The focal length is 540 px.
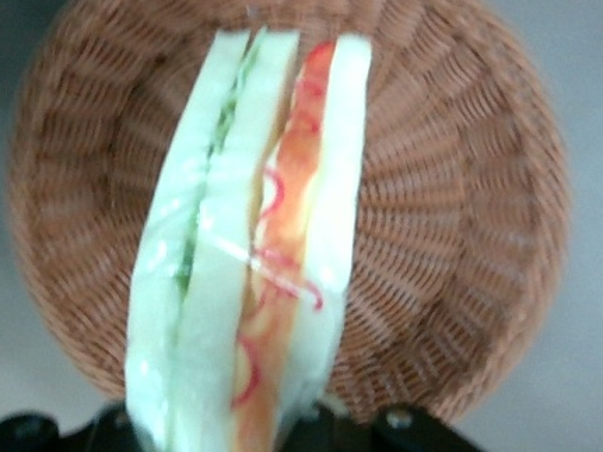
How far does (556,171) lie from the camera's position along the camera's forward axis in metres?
0.255

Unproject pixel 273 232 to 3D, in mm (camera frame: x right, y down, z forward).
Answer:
(-7, 1, 128)

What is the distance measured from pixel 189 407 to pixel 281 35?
112mm

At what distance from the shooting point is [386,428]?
0.112m

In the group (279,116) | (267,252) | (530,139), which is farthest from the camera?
(530,139)

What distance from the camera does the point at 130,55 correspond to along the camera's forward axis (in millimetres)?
290

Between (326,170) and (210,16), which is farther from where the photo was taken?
(210,16)

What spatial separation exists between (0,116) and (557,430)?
0.407 metres

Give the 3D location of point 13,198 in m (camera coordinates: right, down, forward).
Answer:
(-0.155, -0.015, 0.290)

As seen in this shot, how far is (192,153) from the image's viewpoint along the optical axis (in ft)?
0.462

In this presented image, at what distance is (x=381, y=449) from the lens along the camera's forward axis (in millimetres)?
111

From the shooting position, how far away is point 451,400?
0.296 meters

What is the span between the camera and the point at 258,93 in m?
0.152

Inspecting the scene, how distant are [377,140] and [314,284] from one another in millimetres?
196

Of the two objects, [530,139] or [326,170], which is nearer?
[326,170]

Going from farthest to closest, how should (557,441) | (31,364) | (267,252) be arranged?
(31,364), (557,441), (267,252)

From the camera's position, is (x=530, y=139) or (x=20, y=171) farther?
(x=20, y=171)

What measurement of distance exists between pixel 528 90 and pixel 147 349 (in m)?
0.209

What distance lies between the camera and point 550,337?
1.108ft

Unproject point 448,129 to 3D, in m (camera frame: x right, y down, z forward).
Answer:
(0.081, -0.054, 0.299)

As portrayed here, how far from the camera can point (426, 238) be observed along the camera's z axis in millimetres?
318

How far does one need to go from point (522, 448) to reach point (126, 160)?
0.313 metres

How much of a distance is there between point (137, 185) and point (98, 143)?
1.33 inches
